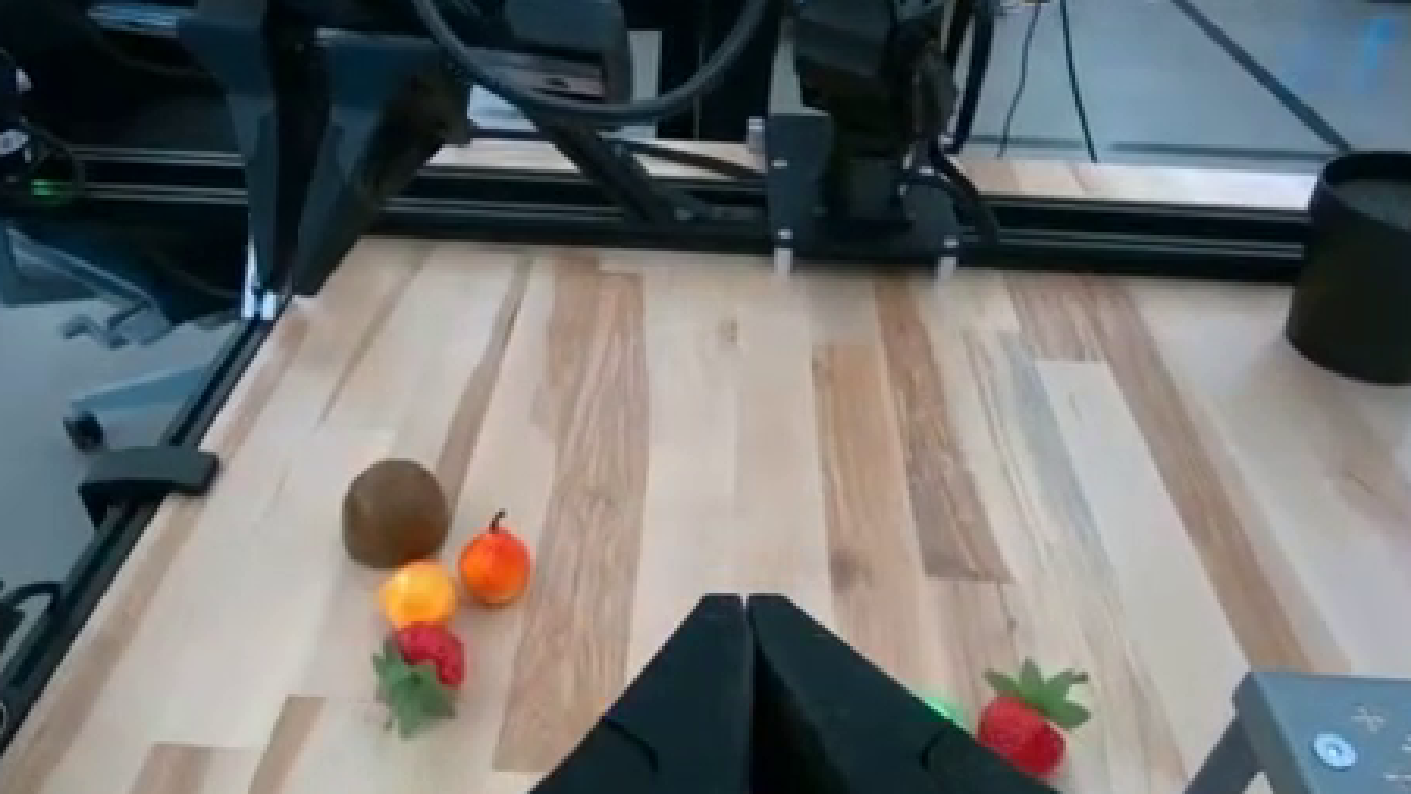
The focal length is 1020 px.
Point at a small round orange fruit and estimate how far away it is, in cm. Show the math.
Position in the image: (493, 557)
Edges: (470, 593), (523, 539)
Span in the image = sqrt((523 - 470)^2 + (593 - 539)^2) = 76 px
Actual span: about 3.2 cm
Distance from the camera = focal length * actual span / span in the image = 1020 * 3.2 / 76 = 42.9 cm
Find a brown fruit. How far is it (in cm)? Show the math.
Position in the image: (393, 503)
Edges: (343, 513), (449, 513)
Span in the image = 449 - 343 = 106 px
Actual span: about 4.7 cm
Distance from the camera = focal length * actual span / span in the image = 1020 * 4.7 / 106 = 45.2 cm
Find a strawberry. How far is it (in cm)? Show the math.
Position in the image: (1020, 723)
Edges: (982, 710), (1078, 728)
Span in the image = sqrt((1078 - 982)^2 + (728 - 710)^2) = 98 px
Actual span: about 3.5 cm
Distance from the camera = focal length * actual span / span in the image = 1020 * 3.5 / 98 = 36.4 cm
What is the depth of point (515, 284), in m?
0.654
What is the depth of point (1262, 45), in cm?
365.5
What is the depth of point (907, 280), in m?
0.668
